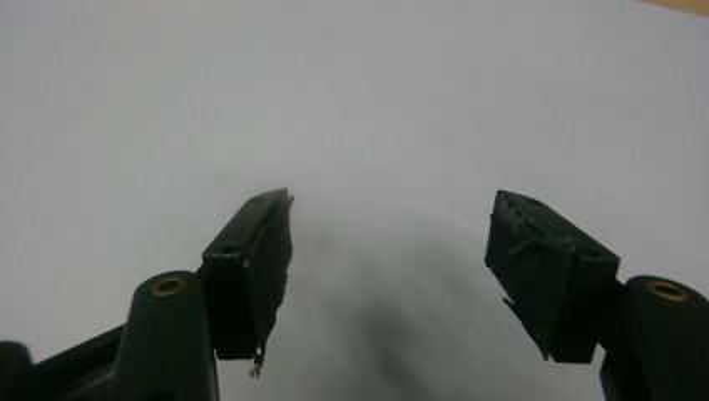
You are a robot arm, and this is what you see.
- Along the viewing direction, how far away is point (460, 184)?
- approximately 0.166 m
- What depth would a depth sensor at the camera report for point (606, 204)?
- approximately 0.163 m
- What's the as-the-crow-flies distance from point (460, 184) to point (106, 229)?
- approximately 0.152 m
